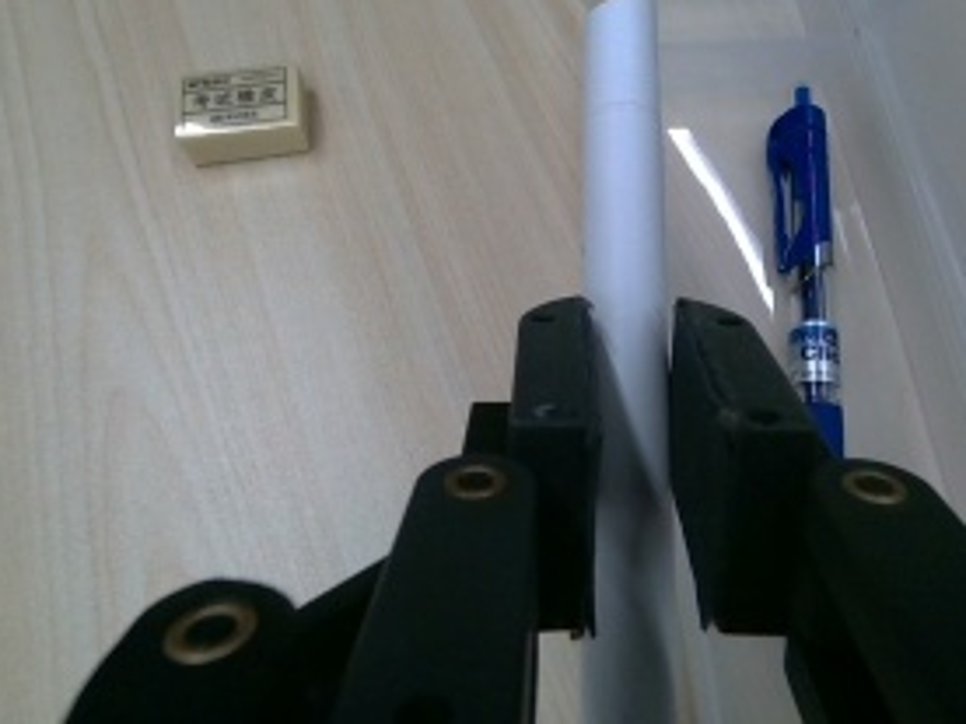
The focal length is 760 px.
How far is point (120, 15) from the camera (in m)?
0.227
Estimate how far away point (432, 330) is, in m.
0.191
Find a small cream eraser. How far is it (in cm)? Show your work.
Location: (246, 113)
Endpoints: (177, 122), (306, 106)
Apparent span = √((306 - 177)² + (122 - 106)²) = 130 px
Actual span ≈ 3.3 cm
Distance from the camera = focal length × actual span / apparent span = 760 × 3.3 / 130 = 19.3 cm
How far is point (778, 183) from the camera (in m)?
0.205
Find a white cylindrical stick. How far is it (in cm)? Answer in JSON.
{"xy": [624, 183], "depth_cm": 9.5}
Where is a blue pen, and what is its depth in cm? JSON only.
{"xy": [803, 236], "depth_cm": 19.5}
